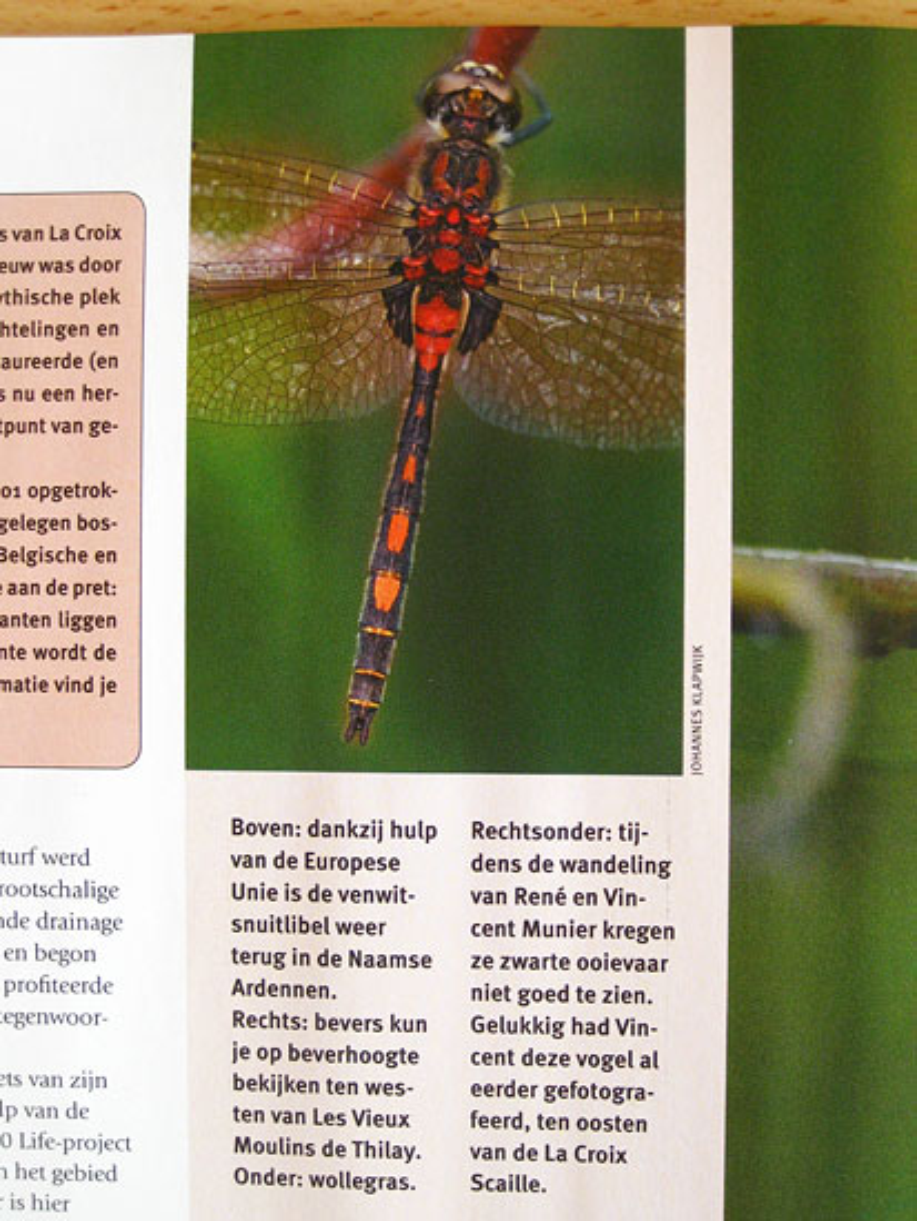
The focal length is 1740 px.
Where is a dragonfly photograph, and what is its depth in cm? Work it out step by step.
Position in the image: (436, 402)
Endpoints: (429, 769), (442, 29)
Size in pixels = √((442 − 429)² + (769 − 29)²) = 740 px
Physical size ≈ 11.4 cm
Distance from the camera = focal length × physical size ÷ size in pixels = 1740 × 11.4 ÷ 740 = 26.8 cm
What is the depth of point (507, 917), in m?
0.268
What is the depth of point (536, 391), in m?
0.267
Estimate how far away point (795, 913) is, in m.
0.267
